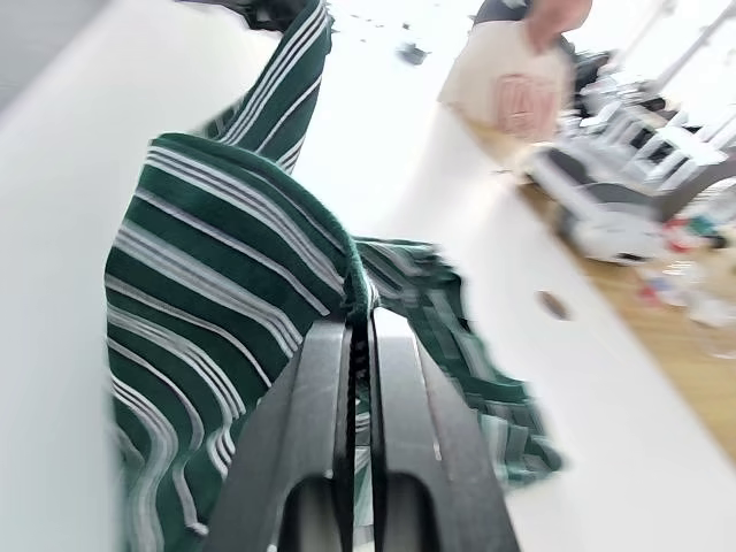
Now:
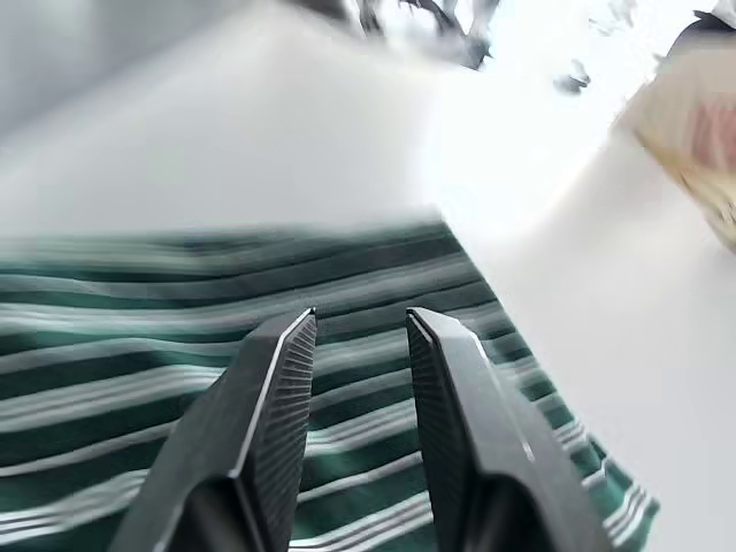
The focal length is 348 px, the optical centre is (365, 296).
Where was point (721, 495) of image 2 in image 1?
[469, 296]
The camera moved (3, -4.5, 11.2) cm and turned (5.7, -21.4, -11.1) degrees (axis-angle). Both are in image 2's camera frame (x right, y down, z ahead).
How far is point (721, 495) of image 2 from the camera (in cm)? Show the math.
In image 1: (469, 296)
Lens distortion: too large to triangulate
Depth ~ 19.3 cm
